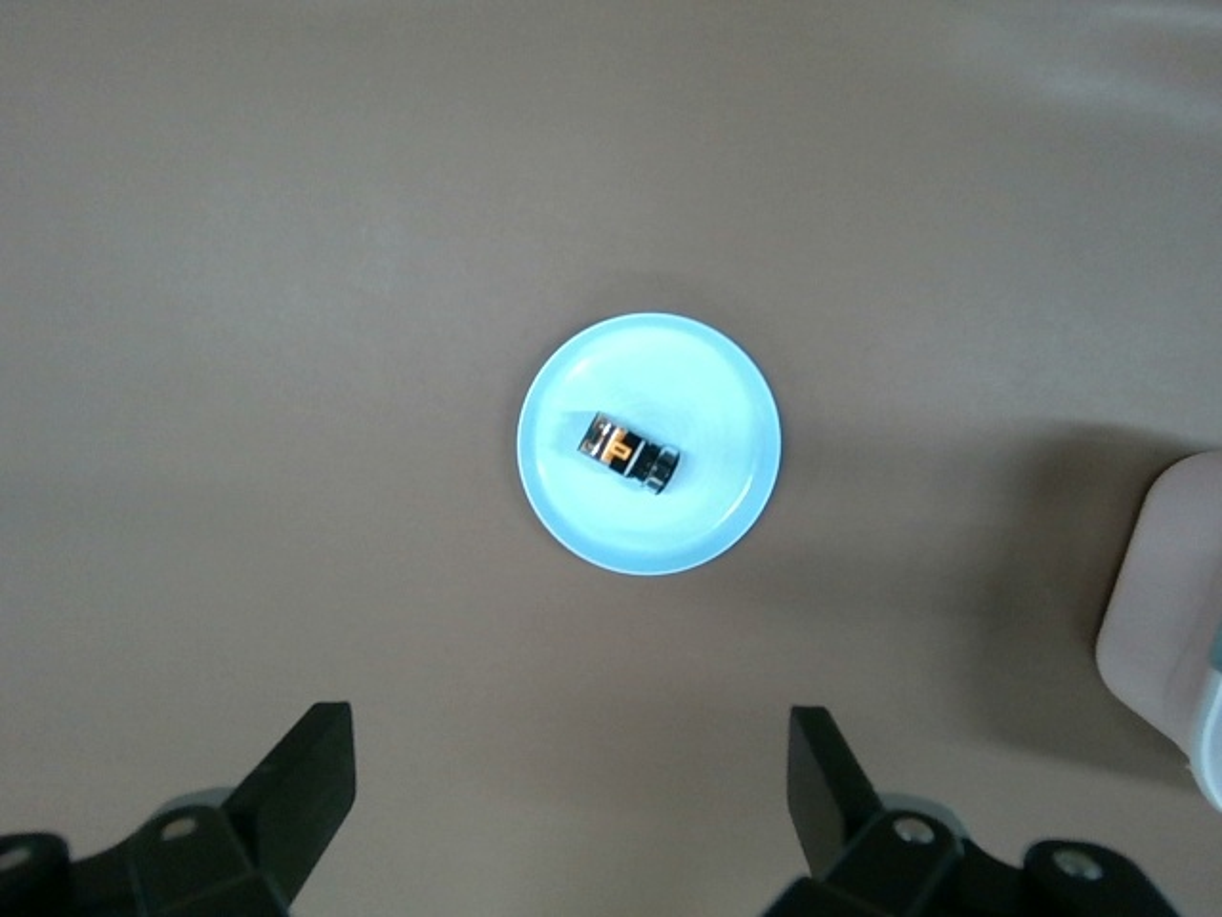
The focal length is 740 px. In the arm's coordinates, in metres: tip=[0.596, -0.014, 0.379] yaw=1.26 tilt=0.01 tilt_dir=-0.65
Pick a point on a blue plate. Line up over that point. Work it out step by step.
Blue plate: pixel (663, 373)
Spot straight below the gripper: (604, 503)
Offset right in the image ~ 0.044 m
Offset up in the image ~ 0.093 m
Image right, in the arm's axes = (cos(yaw), sin(yaw)) = (cos(1.26), sin(1.26)) = (0.306, 0.952)
Image up, in the arm's axes = (-sin(yaw), cos(yaw)) = (-0.952, 0.306)
Move = offset right * image right + offset up * image up = 0.044 * (0.306, 0.952) + 0.093 * (-0.952, 0.306) = (-0.075, 0.070) m
Goal = tip + move = (0.596, -0.014) + (-0.075, 0.070) = (0.521, 0.056) m
Length of the move = sqrt((-0.075)**2 + 0.070**2) = 0.103 m
Lined up already (within 0.02 m)? 0.103 >= 0.02, so no
